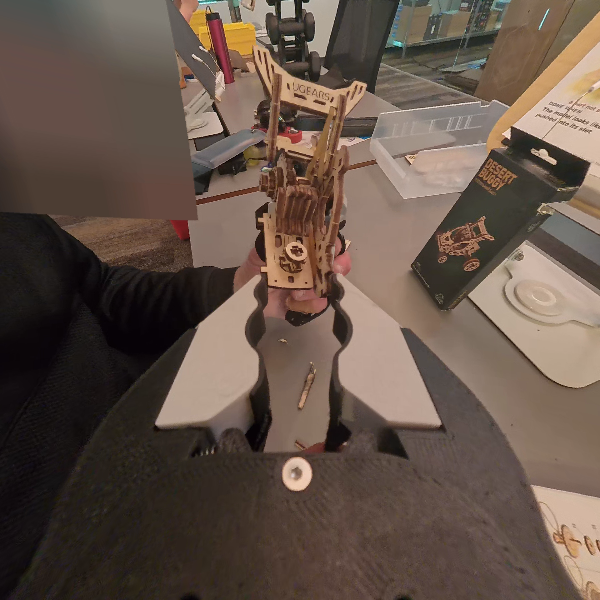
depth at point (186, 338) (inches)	3
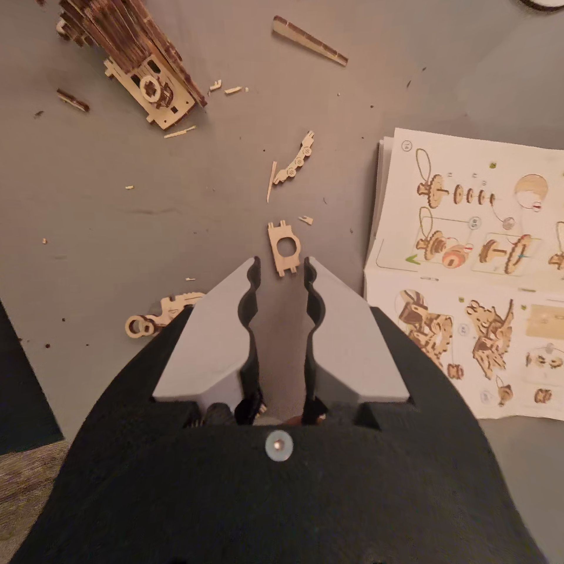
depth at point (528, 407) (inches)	6
